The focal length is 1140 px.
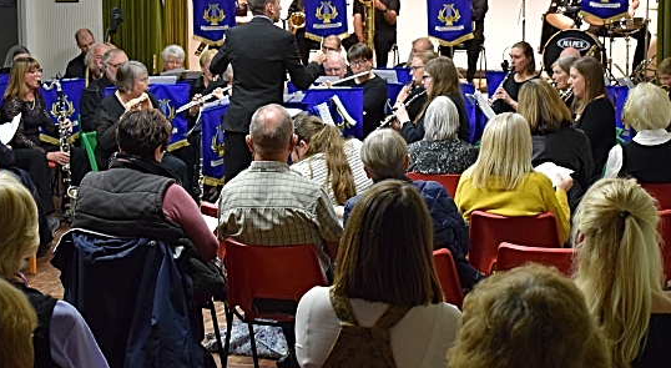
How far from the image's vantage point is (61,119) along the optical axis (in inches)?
323

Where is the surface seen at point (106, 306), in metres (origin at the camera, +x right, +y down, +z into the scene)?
(-0.77, 0.41, 3.86)

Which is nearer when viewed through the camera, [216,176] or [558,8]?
[216,176]

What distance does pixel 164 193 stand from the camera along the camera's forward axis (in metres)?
3.89

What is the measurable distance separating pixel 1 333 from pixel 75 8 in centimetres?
1101

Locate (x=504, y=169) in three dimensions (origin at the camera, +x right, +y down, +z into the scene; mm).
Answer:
(698, -62, 4691)

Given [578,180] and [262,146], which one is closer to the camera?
[262,146]

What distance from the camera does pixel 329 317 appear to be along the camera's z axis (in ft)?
8.74

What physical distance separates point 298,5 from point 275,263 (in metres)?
9.07

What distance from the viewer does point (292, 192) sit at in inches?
170

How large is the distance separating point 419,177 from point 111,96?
2.64m

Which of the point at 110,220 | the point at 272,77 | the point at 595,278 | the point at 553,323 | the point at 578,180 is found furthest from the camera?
the point at 272,77

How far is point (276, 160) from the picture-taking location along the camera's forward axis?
4.53 meters

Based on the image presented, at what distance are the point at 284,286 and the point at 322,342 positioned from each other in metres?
1.57

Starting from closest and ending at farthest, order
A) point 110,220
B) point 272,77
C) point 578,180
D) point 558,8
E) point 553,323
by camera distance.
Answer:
1. point 553,323
2. point 110,220
3. point 578,180
4. point 272,77
5. point 558,8

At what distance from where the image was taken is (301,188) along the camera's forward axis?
433 cm

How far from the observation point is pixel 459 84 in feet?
25.0

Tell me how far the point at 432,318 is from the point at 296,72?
4.48 metres

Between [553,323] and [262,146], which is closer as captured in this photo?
[553,323]

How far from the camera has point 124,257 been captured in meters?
3.82

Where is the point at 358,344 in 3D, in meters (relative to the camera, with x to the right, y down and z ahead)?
(0.05, 0.37, 2.64)

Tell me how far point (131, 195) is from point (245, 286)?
0.64 metres

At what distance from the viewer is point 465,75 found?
12.4 m
